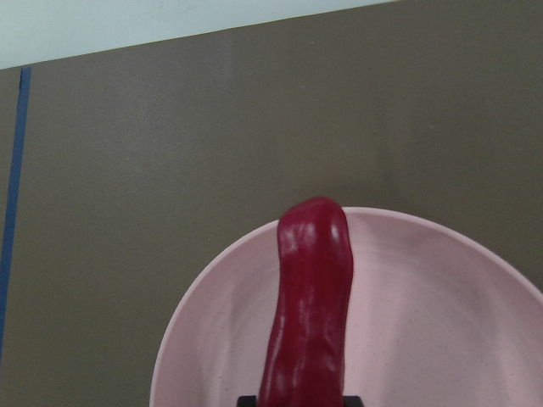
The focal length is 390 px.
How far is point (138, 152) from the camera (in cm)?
26.6
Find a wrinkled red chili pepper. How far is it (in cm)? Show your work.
Pixel: (304, 368)
Endpoints: (277, 301), (347, 306)
Size in the image = √((347 − 277)² + (306 − 301)²) = 70 px
True size ≈ 2.7 cm
Depth = focal length × true size ÷ size in the image = 390 × 2.7 ÷ 70 = 15.0 cm
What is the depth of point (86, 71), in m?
0.290
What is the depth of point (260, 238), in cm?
20.1
